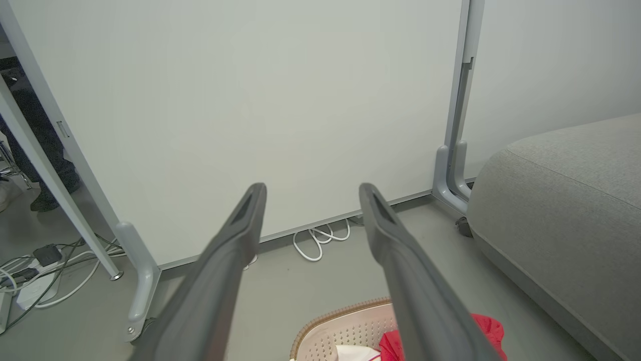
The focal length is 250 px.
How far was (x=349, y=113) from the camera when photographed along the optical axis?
65.6cm

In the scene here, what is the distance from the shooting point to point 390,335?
448 millimetres

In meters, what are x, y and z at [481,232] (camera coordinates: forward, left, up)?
(0.598, -0.406, -0.149)

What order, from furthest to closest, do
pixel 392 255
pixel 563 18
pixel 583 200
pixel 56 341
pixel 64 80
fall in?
1. pixel 563 18
2. pixel 56 341
3. pixel 64 80
4. pixel 583 200
5. pixel 392 255

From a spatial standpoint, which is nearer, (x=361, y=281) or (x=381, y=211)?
(x=381, y=211)

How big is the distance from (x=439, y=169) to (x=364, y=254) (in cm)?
38.8

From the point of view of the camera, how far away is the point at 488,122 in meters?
0.812

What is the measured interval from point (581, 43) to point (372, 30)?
0.792m

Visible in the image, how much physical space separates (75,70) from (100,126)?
115mm

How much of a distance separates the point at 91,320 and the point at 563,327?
116.6 centimetres

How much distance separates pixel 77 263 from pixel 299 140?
0.937 metres

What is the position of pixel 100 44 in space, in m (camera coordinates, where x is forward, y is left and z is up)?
(0.451, 0.417, 0.247)

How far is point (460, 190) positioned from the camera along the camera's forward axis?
0.862 metres

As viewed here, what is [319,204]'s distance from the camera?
0.757 m

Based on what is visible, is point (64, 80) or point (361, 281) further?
point (361, 281)

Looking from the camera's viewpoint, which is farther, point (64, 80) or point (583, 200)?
point (64, 80)

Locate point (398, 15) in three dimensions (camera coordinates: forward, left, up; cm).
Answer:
(58.2, -19.5, 38.2)

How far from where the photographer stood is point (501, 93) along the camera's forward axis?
77.3cm

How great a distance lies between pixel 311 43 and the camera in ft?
1.829

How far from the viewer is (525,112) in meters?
0.838

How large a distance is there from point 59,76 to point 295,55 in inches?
18.58

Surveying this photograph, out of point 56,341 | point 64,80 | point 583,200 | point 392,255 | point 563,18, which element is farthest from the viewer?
point 563,18

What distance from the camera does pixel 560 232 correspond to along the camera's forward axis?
1.346 ft
